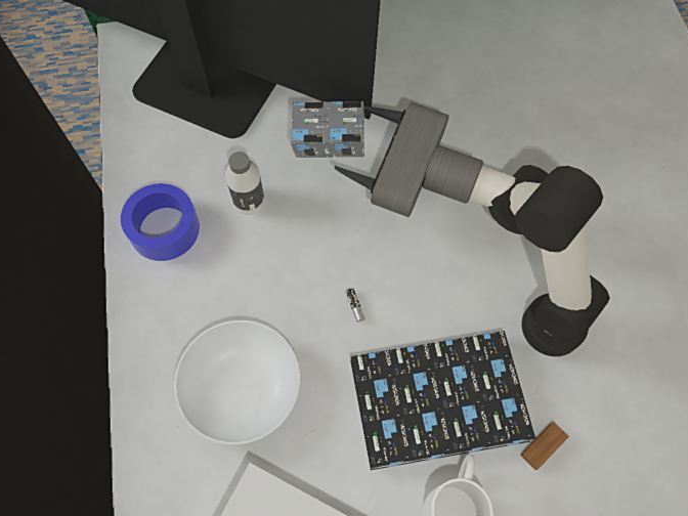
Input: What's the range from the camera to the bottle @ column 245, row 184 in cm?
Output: 95.0 centimeters
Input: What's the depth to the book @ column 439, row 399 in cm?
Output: 88.5 centimeters
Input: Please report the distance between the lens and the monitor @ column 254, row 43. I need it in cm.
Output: 97.0 centimeters
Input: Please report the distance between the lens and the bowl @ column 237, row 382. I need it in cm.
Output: 91.6 centimeters
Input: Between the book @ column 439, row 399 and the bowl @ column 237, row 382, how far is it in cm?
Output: 28.2 centimeters
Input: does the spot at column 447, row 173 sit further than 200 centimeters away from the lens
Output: no
